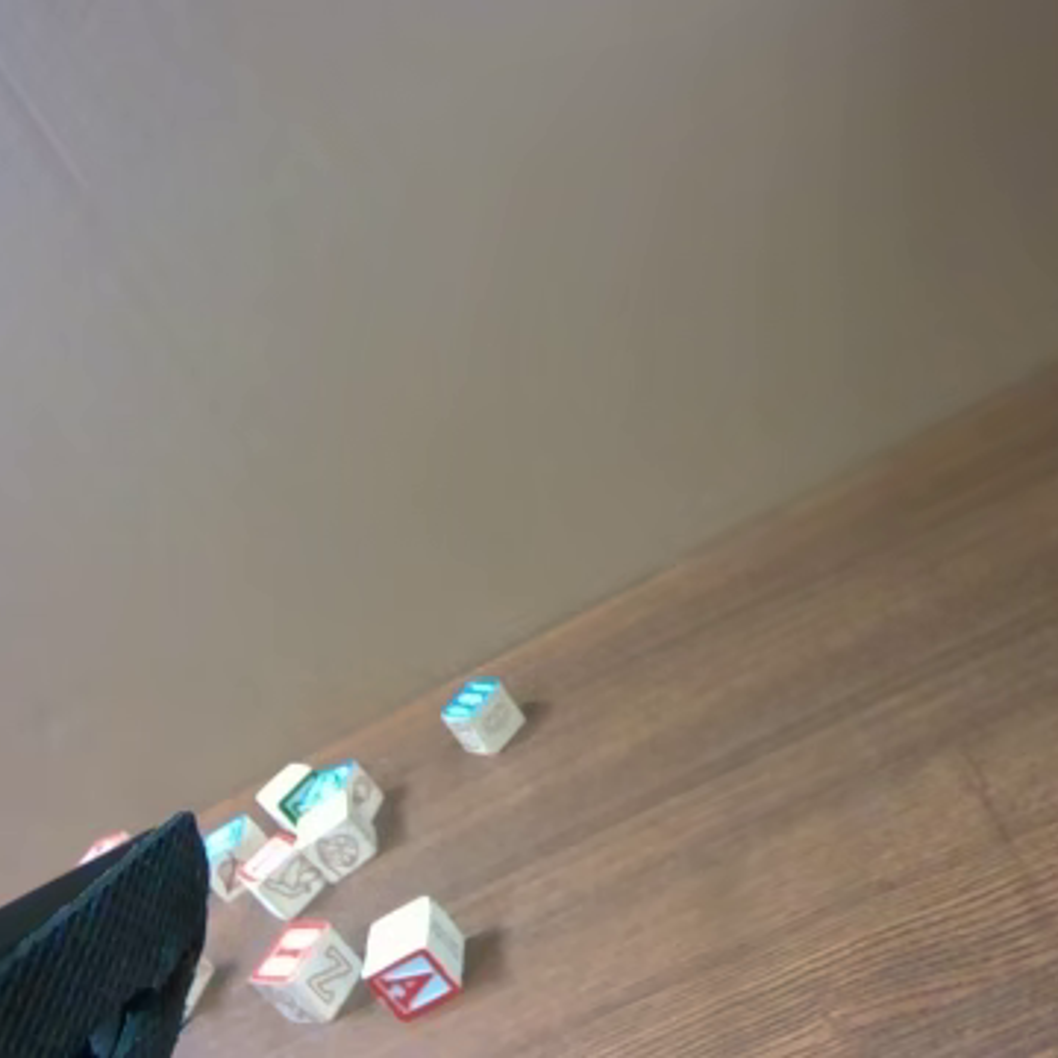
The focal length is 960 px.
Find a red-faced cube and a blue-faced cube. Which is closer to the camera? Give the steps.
Red-faced cube: pixel (418, 944), depth ≈ 37.7 cm
Blue-faced cube: pixel (483, 718), depth ≈ 54.0 cm
Compare the depths: 37.7 < 54.0
Closer: red-faced cube
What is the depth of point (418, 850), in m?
0.492
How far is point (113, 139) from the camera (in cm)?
52.4
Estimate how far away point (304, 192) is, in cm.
54.2
